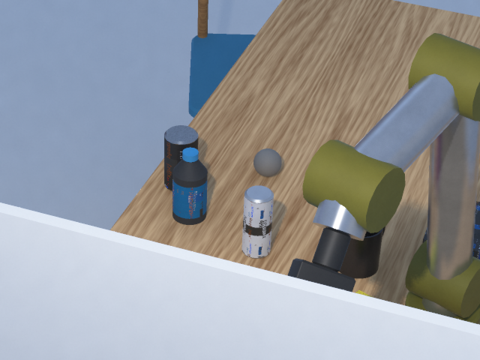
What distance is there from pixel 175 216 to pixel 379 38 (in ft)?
2.885

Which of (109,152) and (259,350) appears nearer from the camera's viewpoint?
(259,350)

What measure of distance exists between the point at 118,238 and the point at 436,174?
1.867ft

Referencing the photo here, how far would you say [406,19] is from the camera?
3221 millimetres

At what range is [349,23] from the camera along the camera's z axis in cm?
319.4

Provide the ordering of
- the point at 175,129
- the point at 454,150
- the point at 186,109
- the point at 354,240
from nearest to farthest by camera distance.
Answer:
1. the point at 454,150
2. the point at 354,240
3. the point at 175,129
4. the point at 186,109

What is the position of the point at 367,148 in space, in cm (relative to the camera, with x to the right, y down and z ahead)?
(18.2, -4.4, 187.1)

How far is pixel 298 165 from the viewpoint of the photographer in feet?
8.801

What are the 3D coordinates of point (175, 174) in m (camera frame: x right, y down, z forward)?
(-0.120, -0.011, 2.457)

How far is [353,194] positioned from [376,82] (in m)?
1.170

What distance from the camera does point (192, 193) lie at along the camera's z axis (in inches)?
96.87

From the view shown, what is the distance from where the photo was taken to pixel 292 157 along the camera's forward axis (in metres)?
2.704

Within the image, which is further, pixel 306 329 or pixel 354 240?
pixel 354 240

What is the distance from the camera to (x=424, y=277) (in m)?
2.224

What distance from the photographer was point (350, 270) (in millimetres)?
2381

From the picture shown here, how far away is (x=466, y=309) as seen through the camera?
2224 millimetres

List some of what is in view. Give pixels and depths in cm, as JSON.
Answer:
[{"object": "ball", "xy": [267, 162], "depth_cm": 260.7}]

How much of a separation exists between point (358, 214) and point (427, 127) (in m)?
0.171
